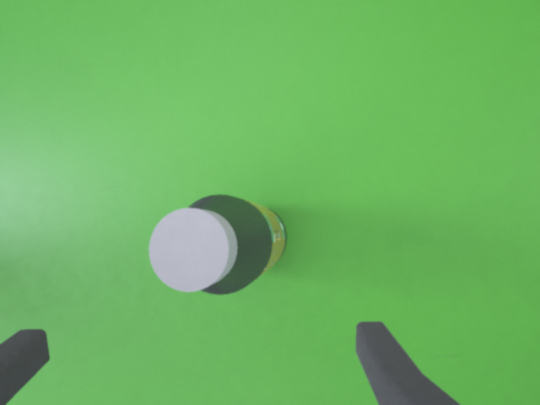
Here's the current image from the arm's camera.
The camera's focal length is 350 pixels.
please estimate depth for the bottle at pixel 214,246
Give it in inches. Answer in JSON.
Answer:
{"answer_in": 5.0}
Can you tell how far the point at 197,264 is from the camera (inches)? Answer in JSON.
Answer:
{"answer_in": 5.0}
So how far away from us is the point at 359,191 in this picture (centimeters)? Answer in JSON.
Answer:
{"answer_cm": 24.3}
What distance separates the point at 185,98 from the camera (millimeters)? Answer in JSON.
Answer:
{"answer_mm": 266}
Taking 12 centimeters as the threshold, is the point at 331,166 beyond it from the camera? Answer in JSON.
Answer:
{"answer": true}
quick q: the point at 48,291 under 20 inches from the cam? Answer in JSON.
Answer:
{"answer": true}
